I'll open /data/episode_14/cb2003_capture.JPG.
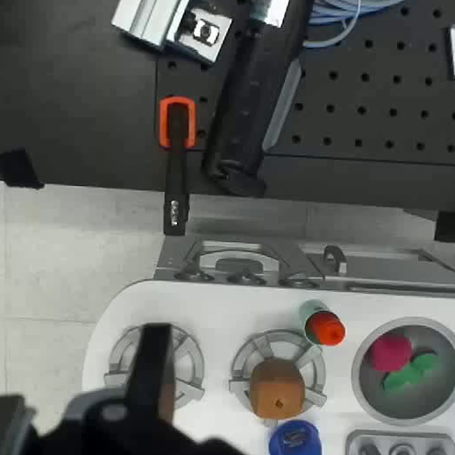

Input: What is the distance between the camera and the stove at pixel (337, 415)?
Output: 0.927 m
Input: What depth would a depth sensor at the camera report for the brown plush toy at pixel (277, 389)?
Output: 0.848 m
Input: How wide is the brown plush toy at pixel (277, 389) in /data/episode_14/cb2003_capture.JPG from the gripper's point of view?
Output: 0.075 m
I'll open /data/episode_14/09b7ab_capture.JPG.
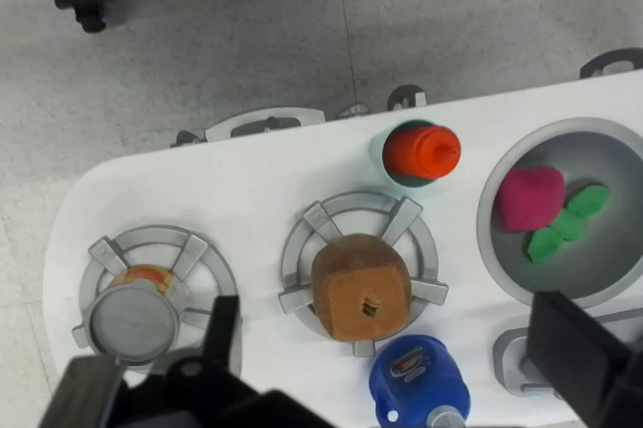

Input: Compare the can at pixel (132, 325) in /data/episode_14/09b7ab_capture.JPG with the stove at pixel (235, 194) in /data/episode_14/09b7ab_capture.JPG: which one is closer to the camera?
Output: the can
